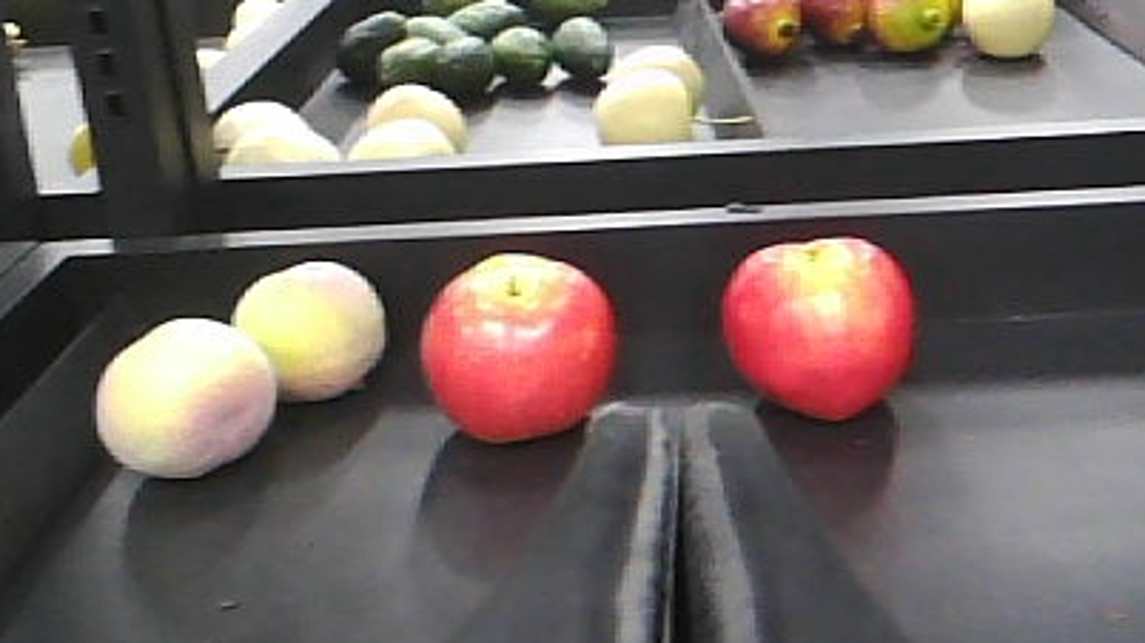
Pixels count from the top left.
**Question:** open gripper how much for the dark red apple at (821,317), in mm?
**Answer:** 95 millimetres

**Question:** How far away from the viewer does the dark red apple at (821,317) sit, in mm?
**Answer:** 690 millimetres

